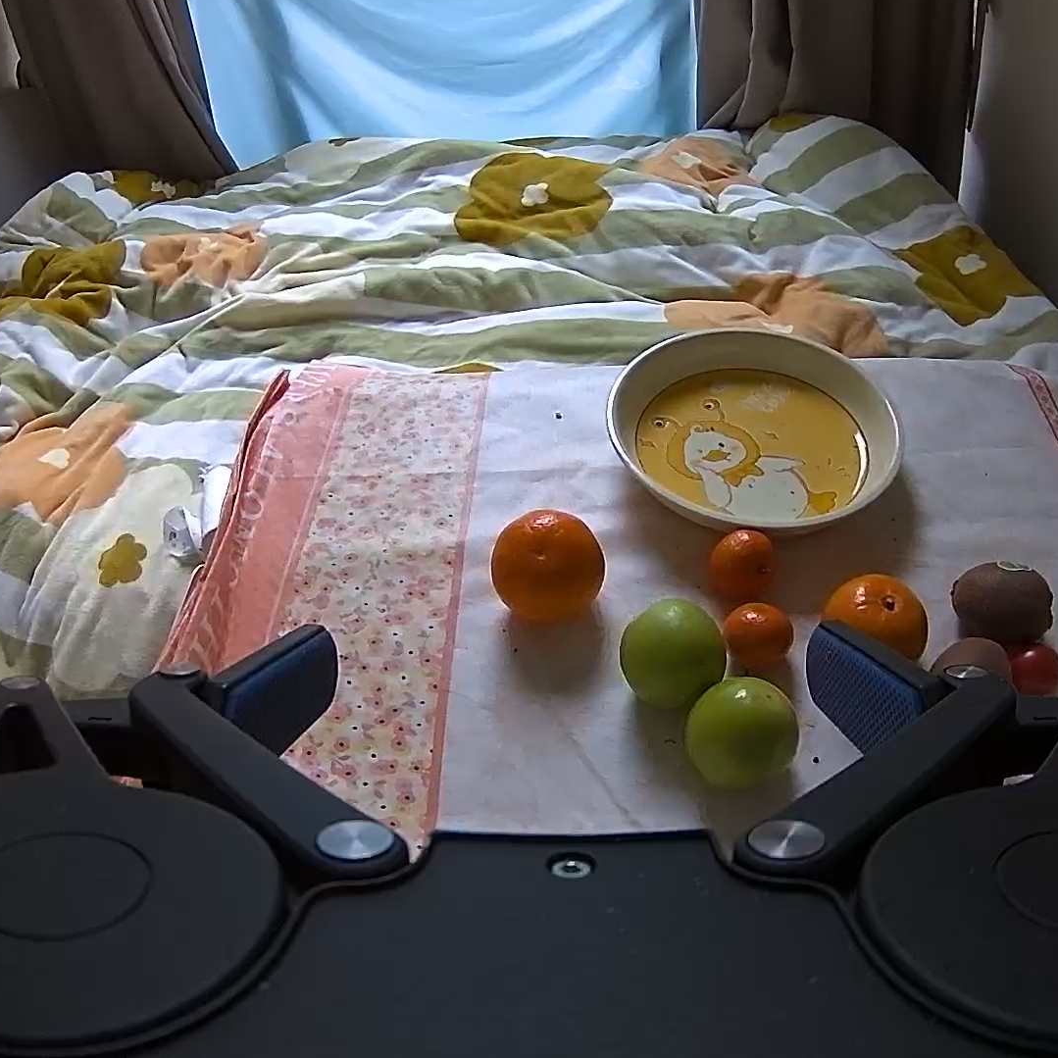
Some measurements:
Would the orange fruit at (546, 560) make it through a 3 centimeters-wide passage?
No
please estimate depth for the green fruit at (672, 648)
34.1 centimeters
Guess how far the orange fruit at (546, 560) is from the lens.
38.0 centimeters
